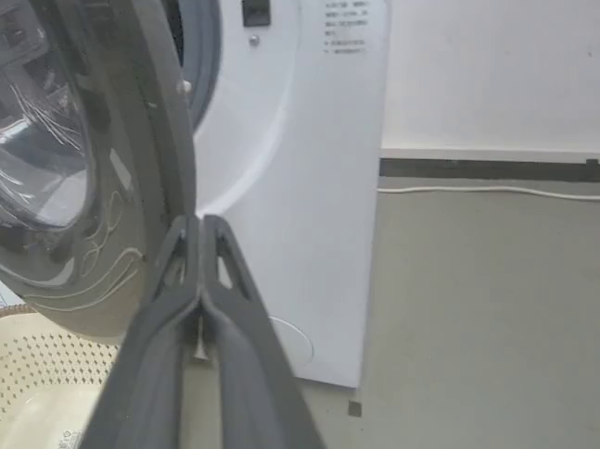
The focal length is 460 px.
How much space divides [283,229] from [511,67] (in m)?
0.625

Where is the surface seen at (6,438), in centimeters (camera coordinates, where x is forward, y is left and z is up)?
(54.6, 38.9, -29.3)

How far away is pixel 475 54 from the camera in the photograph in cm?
86.8

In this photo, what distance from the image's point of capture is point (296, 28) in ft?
1.165

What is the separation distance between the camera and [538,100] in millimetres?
905

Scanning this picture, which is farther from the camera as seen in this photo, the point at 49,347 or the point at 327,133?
the point at 49,347

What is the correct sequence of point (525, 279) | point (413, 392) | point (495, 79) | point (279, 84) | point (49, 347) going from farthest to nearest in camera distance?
point (495, 79)
point (525, 279)
point (413, 392)
point (49, 347)
point (279, 84)

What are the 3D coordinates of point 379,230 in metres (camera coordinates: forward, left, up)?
(0.900, -0.141, -0.011)

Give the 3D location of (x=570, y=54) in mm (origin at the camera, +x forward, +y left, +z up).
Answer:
(850, -442, 285)

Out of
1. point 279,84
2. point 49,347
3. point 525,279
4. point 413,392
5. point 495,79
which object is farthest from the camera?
point 495,79

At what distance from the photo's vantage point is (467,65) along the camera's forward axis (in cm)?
88.1

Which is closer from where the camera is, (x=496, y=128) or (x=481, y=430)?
(x=481, y=430)

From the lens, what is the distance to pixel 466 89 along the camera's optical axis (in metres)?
0.906

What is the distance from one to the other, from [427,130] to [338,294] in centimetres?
56.8

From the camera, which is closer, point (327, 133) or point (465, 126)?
point (327, 133)

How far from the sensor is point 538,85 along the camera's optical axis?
35.00 inches

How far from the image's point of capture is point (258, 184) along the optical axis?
0.433 m

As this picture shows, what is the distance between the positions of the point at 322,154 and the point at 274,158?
42mm

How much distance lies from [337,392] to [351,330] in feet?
0.483

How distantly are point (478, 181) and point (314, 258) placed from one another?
2.083 ft

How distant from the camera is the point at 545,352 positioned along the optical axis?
2.277 feet

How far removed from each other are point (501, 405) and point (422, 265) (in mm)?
255

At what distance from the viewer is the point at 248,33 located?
36.4cm
